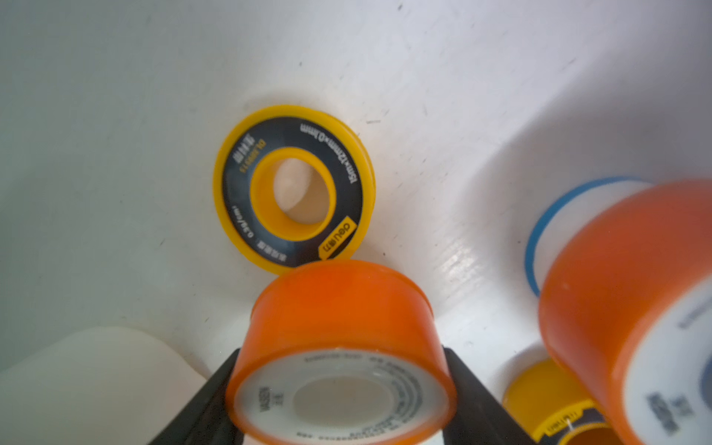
true distance pixel [58, 395] to pixel [68, 49]: 4.7 inches
viewer distance to pixel [102, 108]: 3.9 inches
deeper of pixel [187, 302] and pixel [309, 33]: pixel [187, 302]
lens-to-pixel [217, 144] distance: 3.9 inches
